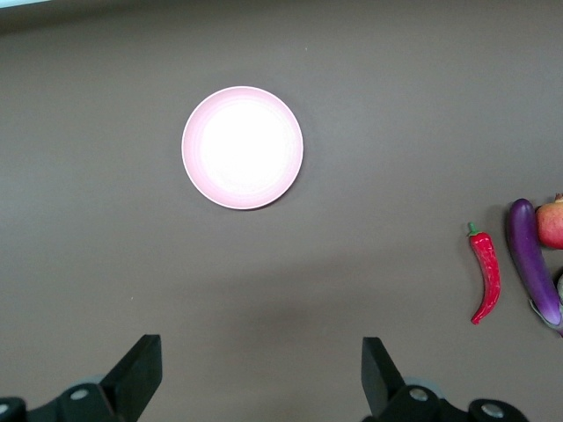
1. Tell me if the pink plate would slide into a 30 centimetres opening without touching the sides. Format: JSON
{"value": true}
